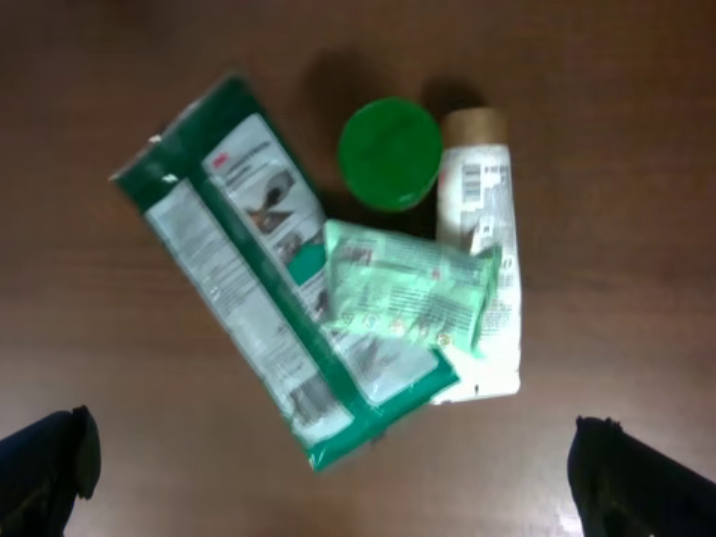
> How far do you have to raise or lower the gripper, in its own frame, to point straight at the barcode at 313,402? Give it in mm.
The TCP, moving up or down in gripper coordinates to center on the barcode at 313,402, needs to go 188 millimetres down.
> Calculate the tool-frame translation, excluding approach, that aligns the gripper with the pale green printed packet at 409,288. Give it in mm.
Move the gripper 59 millimetres right and 81 millimetres down.
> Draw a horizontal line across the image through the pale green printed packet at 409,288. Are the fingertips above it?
No.
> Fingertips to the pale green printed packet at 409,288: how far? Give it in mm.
It measures 247 millimetres.
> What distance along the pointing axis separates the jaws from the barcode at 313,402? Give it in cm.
That'd be 23.7 centimetres.
